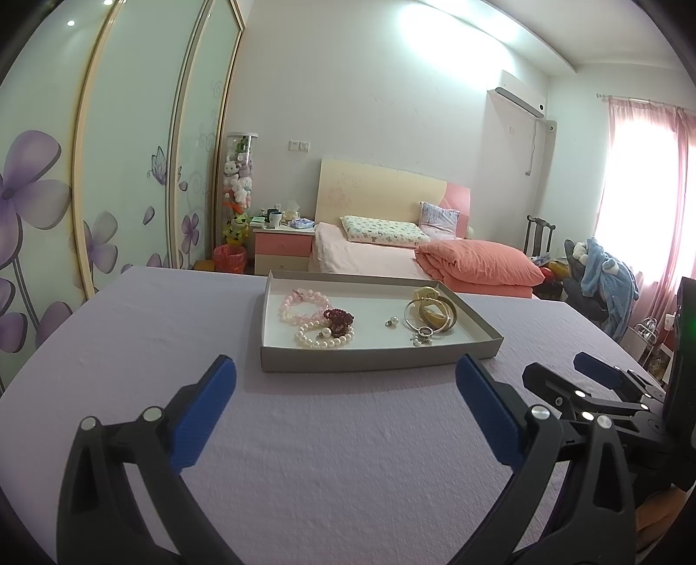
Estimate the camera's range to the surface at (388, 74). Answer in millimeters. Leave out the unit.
1829

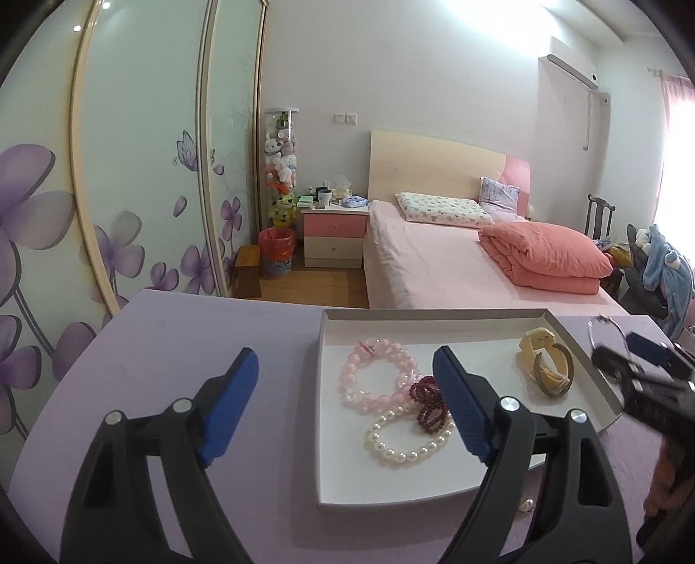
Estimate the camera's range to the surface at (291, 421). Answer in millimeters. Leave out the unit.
205

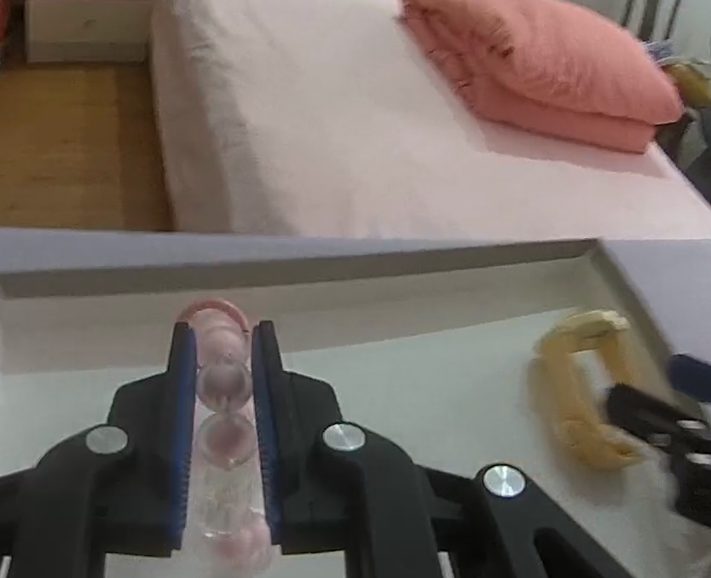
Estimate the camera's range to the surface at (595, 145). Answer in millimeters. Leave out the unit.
1257

